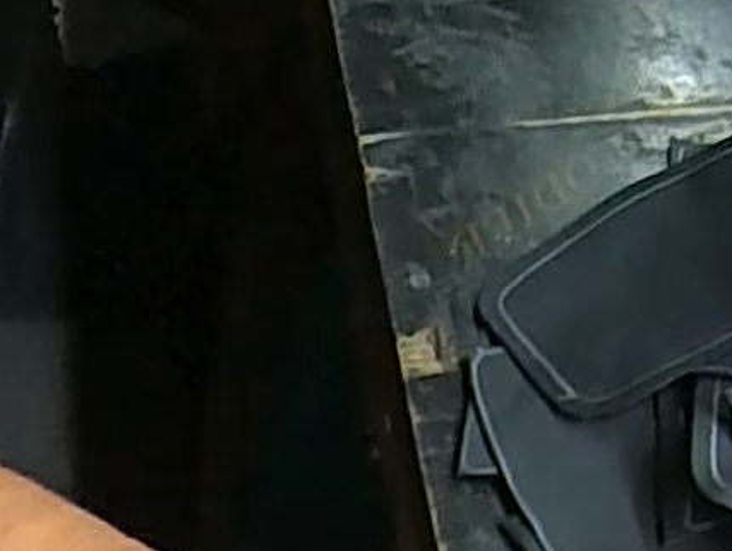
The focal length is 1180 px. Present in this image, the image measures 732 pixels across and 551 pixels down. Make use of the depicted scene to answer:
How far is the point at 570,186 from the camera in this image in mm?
413

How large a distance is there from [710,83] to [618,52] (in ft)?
0.119

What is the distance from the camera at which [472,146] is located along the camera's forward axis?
424mm

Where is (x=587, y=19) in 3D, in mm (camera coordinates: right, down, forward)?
(86, -99, 454)

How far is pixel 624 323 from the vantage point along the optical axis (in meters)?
0.368

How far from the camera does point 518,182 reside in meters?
0.414

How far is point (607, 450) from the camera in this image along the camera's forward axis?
348 millimetres

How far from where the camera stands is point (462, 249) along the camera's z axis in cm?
40.2

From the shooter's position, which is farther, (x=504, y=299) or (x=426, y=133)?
(x=426, y=133)

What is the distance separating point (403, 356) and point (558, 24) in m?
0.158

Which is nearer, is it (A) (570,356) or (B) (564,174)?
(A) (570,356)

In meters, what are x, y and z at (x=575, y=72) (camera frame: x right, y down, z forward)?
(0.079, -0.076, 0.441)

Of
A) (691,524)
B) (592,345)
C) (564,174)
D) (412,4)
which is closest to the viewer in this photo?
(691,524)

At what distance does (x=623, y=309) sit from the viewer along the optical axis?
0.372 metres

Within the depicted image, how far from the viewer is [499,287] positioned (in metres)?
0.389

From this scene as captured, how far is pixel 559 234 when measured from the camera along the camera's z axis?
1.313ft

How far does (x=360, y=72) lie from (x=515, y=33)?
6.4 cm

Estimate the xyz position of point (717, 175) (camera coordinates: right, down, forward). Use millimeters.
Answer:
(119, -34, 393)

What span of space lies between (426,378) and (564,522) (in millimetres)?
65

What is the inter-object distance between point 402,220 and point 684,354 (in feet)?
0.358

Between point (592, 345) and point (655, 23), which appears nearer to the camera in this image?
point (592, 345)

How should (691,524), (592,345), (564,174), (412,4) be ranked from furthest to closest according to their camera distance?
(412,4)
(564,174)
(592,345)
(691,524)

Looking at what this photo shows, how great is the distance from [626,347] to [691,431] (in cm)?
3.7
